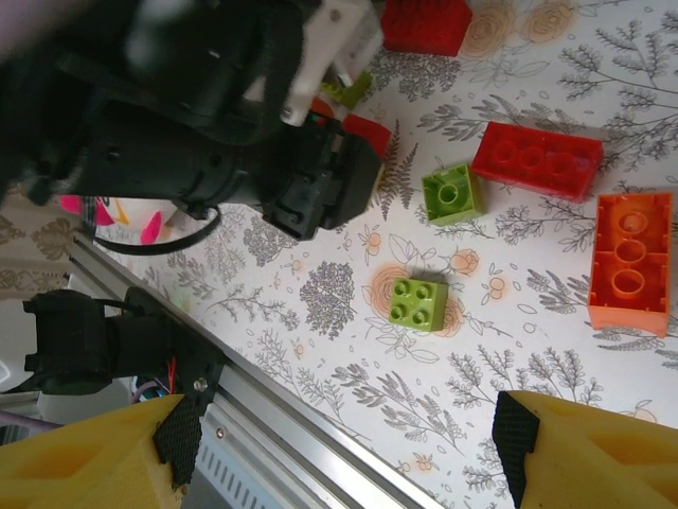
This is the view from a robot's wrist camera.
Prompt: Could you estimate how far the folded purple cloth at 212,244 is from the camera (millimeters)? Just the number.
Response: no folded purple cloth visible

Prompt: Out of the surface at 564,174 and the surface at 197,134, which is closer in?
Response: surface at 197,134

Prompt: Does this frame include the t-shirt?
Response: no

Prompt: Locate a green lego and estimate the distance from the camera (millimeters).
Response: 418,302, 270 mm

Prompt: checking depth order, the orange lego at 632,260 or the surface at 418,144 nearer the camera?
Response: orange lego at 632,260

Prompt: How far apart, point to point, are the surface at 654,451 and the surface at 211,159 (millimeters)? Just the number.
Response: 180

